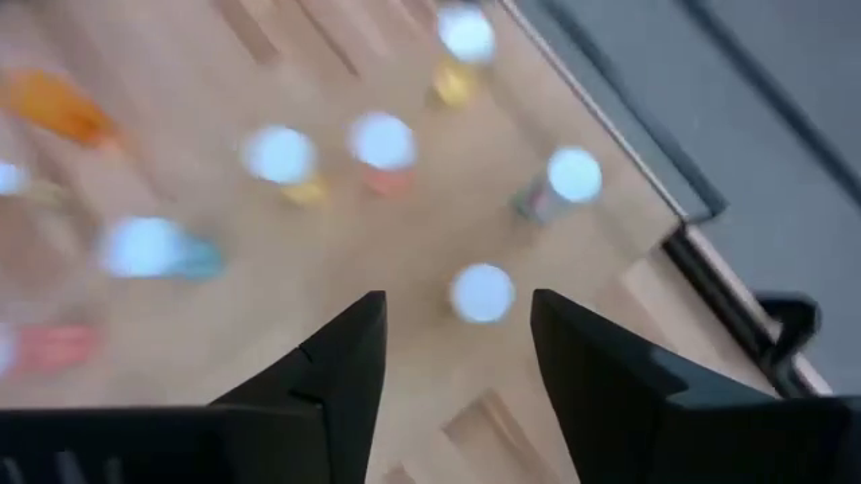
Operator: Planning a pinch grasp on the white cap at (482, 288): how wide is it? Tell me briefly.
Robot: Roughly 29 mm.
